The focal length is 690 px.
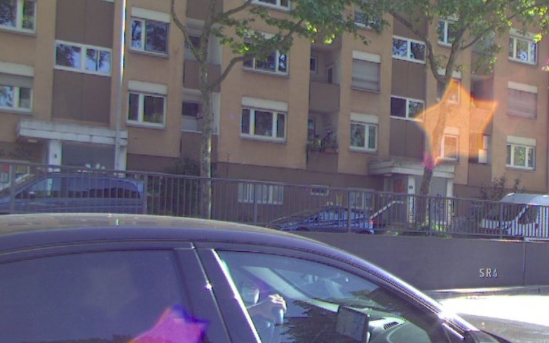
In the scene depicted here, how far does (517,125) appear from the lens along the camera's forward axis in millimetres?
35979

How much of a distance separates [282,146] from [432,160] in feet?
22.6

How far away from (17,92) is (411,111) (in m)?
18.0

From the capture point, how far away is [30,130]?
24092 millimetres

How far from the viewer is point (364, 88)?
32029mm

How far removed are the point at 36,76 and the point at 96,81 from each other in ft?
6.91

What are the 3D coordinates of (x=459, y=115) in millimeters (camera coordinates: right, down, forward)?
(9355, -2743, 34352)

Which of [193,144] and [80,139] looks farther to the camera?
[193,144]

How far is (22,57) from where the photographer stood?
26108 mm

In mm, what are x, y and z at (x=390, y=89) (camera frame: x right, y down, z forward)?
(5604, -3753, 32907)

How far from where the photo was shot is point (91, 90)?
2718 centimetres

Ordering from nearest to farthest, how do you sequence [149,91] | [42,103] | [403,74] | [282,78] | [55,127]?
[55,127] → [42,103] → [149,91] → [282,78] → [403,74]

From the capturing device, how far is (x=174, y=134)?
2819 centimetres

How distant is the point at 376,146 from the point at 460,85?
6.00 meters

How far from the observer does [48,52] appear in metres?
26.5

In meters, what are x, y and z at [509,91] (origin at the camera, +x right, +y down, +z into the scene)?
(12.48, -4.11, 35.95)

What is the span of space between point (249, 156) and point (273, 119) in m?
2.01

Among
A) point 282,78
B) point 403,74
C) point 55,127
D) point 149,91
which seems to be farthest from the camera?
point 403,74

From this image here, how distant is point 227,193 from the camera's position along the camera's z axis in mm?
28982

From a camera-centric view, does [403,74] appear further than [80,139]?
Yes

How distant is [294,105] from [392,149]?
18.0 feet

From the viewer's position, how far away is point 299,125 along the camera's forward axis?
30.5m
